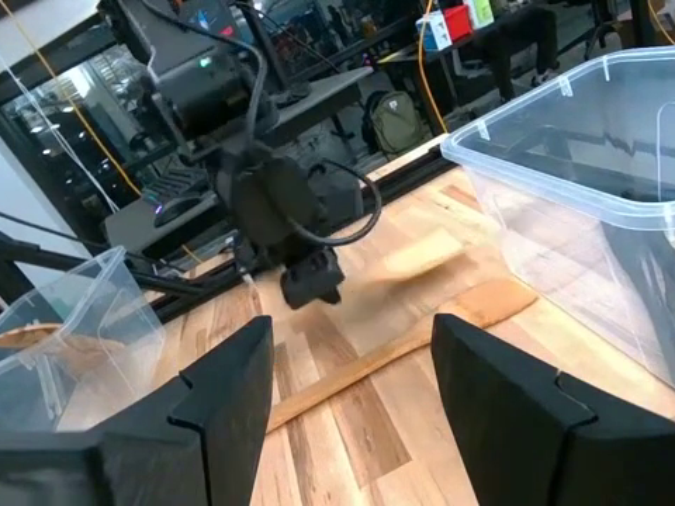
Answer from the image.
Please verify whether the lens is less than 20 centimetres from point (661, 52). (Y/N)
N

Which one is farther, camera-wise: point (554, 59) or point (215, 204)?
point (554, 59)

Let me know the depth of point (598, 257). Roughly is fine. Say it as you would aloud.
twenty-nine centimetres

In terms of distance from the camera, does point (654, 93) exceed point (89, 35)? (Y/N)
N

